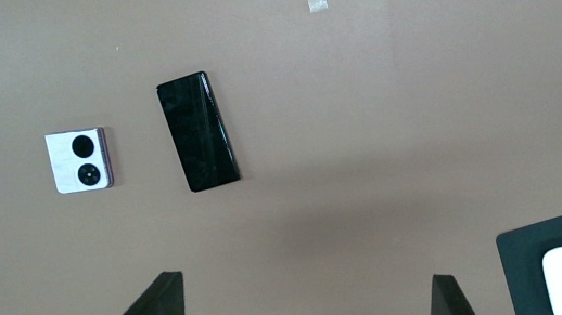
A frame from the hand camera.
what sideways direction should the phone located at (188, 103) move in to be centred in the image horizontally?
right
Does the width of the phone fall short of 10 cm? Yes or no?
yes
